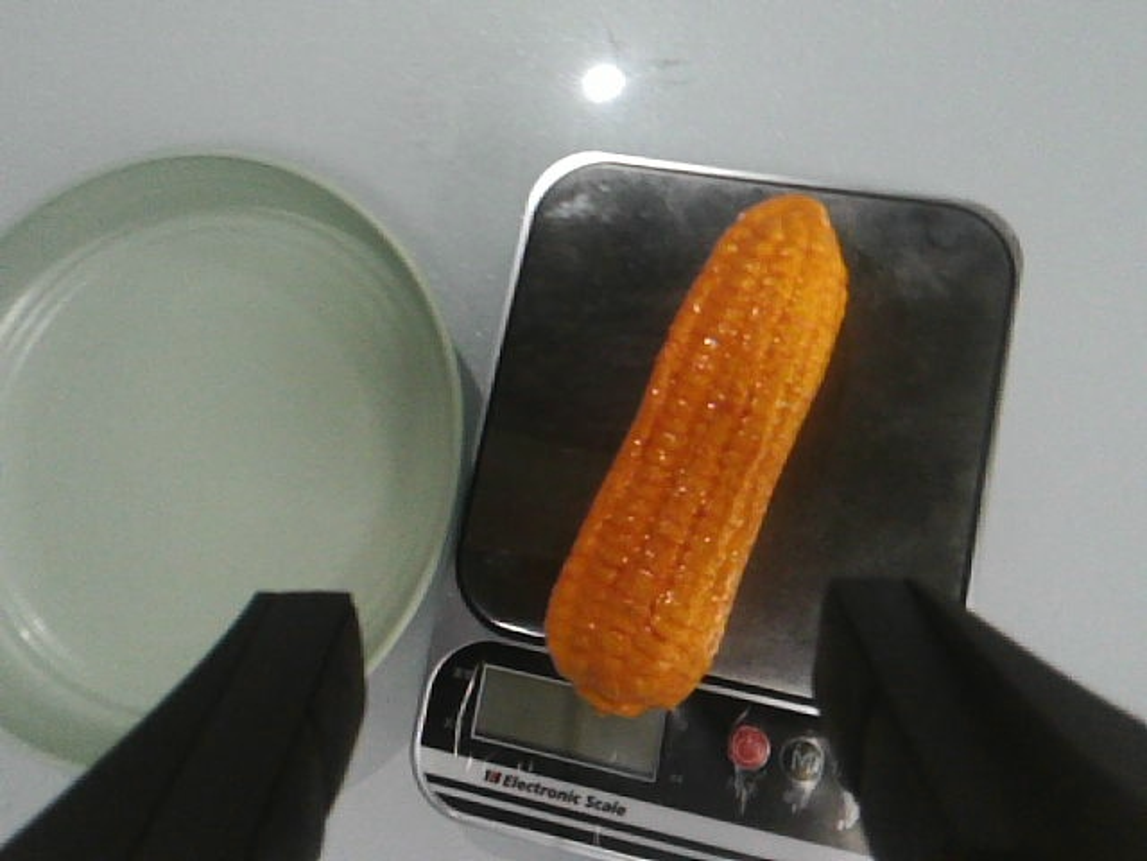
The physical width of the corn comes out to 37 mm.
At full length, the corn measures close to 135 mm.
